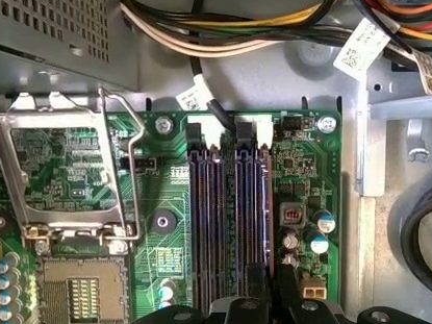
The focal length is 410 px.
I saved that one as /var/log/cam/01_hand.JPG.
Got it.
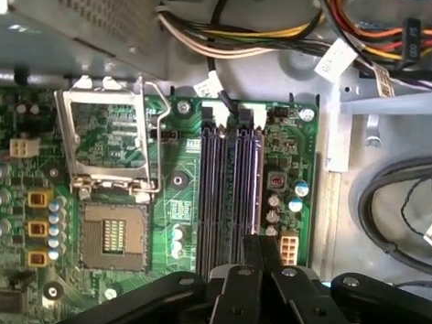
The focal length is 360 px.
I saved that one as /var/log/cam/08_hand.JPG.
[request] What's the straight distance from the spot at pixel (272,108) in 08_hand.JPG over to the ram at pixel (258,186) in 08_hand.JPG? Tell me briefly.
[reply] 4.6 cm or so.
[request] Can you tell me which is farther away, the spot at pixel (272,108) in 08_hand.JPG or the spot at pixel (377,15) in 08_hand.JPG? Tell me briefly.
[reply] the spot at pixel (272,108) in 08_hand.JPG
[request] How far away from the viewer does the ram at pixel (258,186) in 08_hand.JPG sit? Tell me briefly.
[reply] The camera is 20.3 cm from the ram at pixel (258,186) in 08_hand.JPG.
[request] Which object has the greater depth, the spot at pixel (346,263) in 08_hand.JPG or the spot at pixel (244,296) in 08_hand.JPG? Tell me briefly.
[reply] The spot at pixel (346,263) in 08_hand.JPG is further away.
